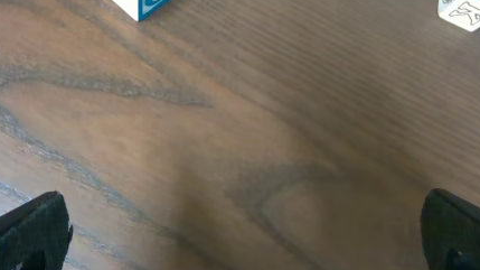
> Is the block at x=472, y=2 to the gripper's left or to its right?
right
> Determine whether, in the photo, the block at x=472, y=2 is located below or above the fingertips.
above
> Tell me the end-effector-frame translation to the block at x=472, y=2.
right 15.6 cm, then up 2.1 cm, then forward 17.3 cm
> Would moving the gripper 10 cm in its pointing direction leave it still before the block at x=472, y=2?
yes
